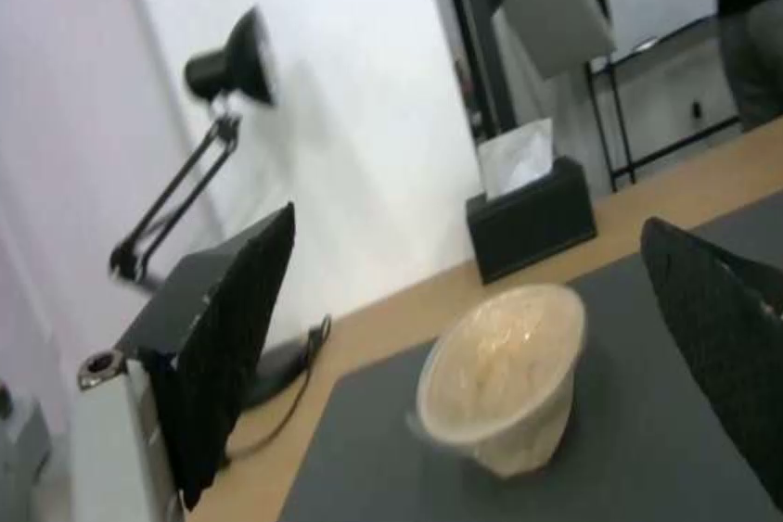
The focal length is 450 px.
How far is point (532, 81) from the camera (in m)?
2.707
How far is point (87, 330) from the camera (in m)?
0.933
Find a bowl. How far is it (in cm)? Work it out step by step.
Pixel: (502, 375)
Edge pixels: (436, 342), (574, 398)
Apparent span = √((574 − 436)² + (398 − 342)²) = 149 px
True span ≈ 13.7 cm
Distance from the camera = focal length × true span ÷ apparent span = 450 × 13.7 ÷ 149 = 41.4 cm
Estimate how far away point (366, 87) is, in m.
0.854
